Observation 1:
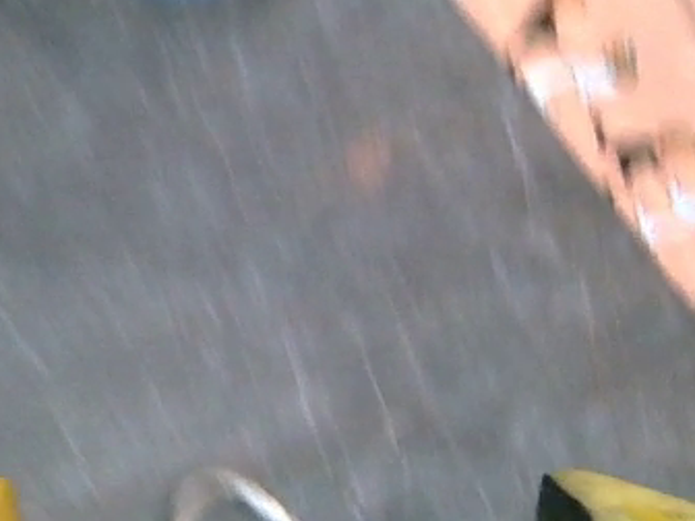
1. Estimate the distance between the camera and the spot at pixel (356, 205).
About 225 mm from the camera.
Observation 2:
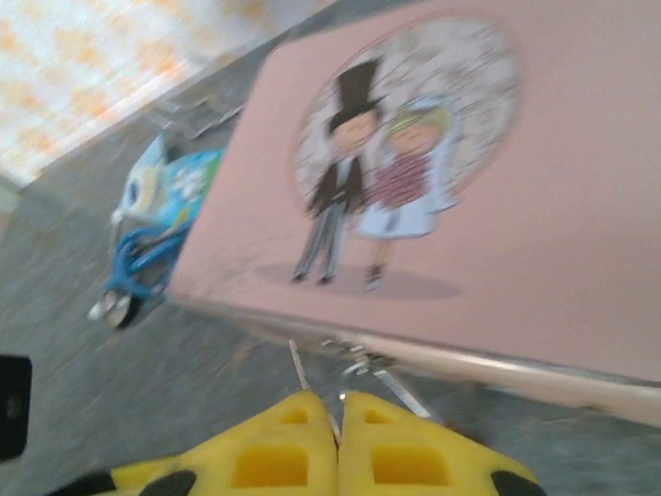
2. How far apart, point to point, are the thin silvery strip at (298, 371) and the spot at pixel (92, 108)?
About 544 mm apart.
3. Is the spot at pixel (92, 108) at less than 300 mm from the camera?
nope
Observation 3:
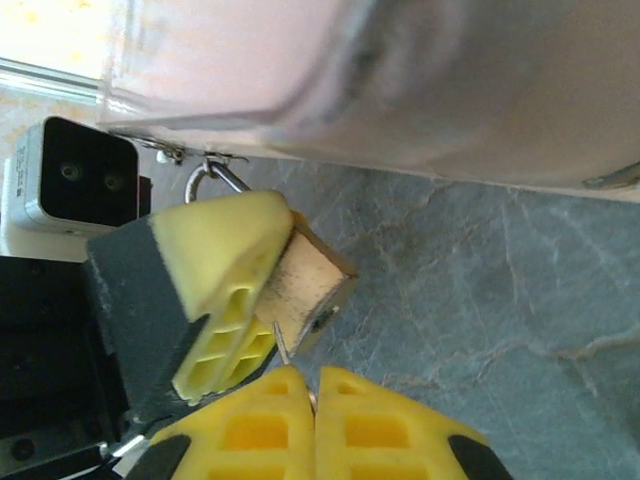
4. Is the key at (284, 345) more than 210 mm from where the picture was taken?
nope
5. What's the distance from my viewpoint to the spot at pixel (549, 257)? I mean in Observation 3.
103 mm, roughly.
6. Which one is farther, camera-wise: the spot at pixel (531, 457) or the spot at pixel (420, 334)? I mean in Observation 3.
Probably the spot at pixel (420, 334).
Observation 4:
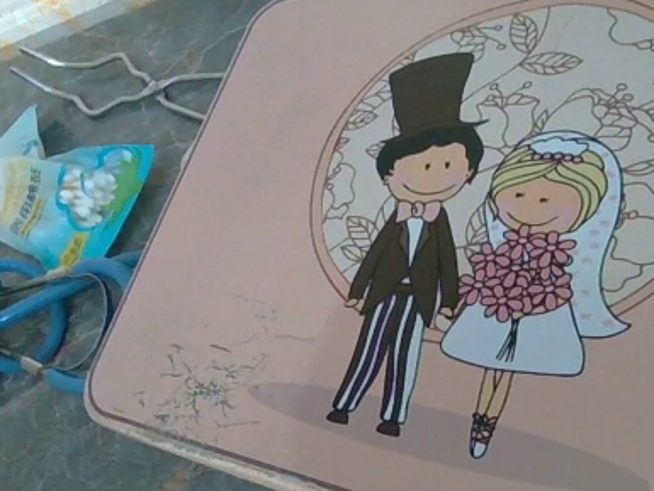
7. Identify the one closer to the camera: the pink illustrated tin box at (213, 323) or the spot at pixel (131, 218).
The pink illustrated tin box at (213, 323) is closer.
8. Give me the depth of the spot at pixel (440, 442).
Around 157 mm.
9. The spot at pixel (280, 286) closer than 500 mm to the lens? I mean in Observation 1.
yep
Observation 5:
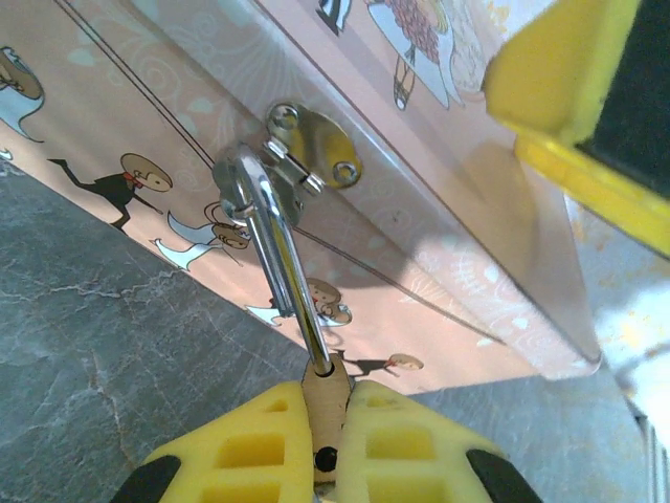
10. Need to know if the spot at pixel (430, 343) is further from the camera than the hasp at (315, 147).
yep
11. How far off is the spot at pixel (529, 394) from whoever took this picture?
About 289 mm.
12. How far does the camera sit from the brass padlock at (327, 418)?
77 mm, roughly.
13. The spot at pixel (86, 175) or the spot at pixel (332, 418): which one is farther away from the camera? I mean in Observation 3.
The spot at pixel (86, 175) lies farther out.
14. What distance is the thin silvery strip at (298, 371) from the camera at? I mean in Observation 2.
Close to 296 mm.
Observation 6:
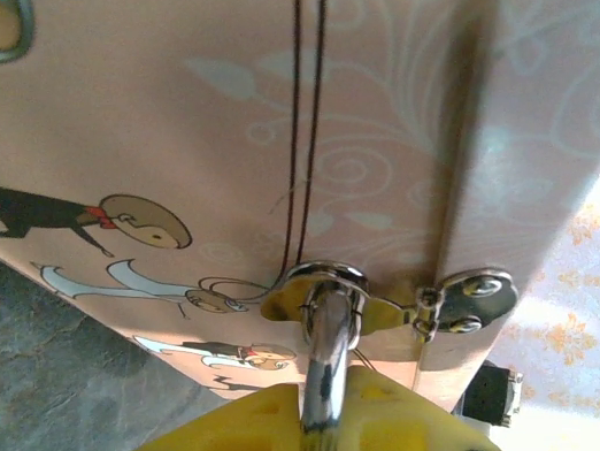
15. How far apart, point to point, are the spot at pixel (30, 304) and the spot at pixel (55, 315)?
About 9 mm.
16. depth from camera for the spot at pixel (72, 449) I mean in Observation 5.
About 98 mm from the camera.
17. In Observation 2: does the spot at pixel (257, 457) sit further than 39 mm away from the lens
yep
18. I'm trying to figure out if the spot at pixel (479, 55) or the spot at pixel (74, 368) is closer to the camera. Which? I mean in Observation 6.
The spot at pixel (479, 55) is nearer.
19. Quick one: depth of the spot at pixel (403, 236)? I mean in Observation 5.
That's 93 mm.
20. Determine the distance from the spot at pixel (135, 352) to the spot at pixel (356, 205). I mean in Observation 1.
Looks like 76 mm.
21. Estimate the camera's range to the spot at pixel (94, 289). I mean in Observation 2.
491 mm or so.
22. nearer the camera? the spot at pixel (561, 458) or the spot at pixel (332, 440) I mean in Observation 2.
The spot at pixel (332, 440), it seems.
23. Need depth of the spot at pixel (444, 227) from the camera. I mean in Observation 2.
Looks like 176 mm.
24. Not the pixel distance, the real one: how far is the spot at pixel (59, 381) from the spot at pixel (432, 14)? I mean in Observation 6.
roughly 127 mm
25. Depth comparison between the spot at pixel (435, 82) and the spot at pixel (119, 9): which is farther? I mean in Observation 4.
My answer is the spot at pixel (119, 9).
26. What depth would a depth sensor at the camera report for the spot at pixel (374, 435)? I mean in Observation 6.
About 69 mm.
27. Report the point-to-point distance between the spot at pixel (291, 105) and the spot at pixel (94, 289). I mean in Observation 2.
roughly 334 mm
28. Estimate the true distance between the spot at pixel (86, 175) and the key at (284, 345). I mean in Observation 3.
I get 111 mm.
